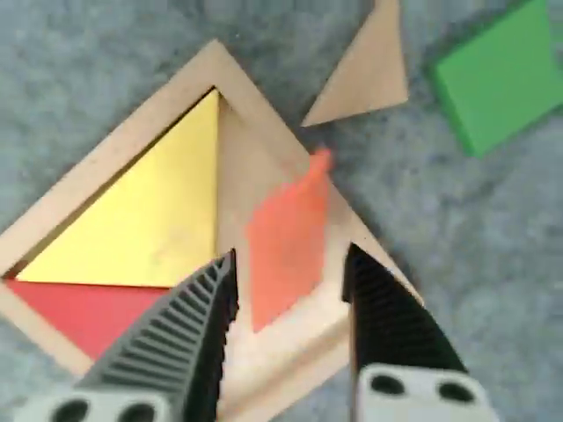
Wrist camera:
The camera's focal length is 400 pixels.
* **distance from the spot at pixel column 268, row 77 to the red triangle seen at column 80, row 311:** 10.4 cm
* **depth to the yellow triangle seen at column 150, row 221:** 13.3 cm
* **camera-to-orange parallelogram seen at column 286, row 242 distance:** 13.8 cm
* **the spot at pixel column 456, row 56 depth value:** 12.4 cm
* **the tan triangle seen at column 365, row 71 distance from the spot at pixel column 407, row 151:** 3.1 cm
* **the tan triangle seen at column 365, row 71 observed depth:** 12.7 cm
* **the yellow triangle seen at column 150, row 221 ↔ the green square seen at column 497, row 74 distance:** 12.0 cm
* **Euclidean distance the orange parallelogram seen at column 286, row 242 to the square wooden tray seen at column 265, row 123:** 4.1 cm
